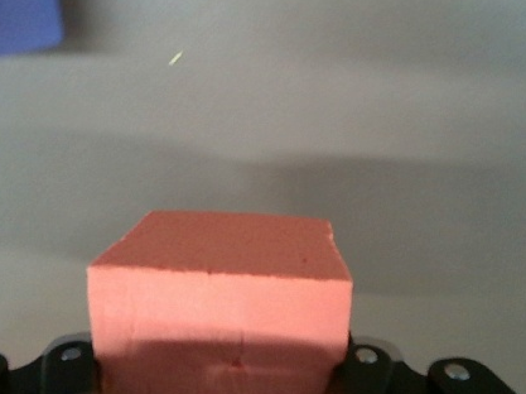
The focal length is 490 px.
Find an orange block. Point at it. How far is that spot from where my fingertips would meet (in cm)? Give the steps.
Where the fingertips would meet: pixel (231, 328), depth: about 16.4 cm
Orange block: pixel (221, 311), depth: about 11.1 cm
Ahead = object depth - fingertip depth = 11.1 - 16.4 = -5.3 cm
Right of the fingertips: about 0.1 cm
Down from the fingertips: about -2.4 cm
Total distance = sqrt(ahead^2 + right^2 + down^2) = sqrt((-5.3)^2 + 0.1^2 + (-2.4)^2) = 5.8 cm
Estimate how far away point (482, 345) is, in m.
0.24
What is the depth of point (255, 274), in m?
0.11
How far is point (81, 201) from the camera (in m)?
0.24
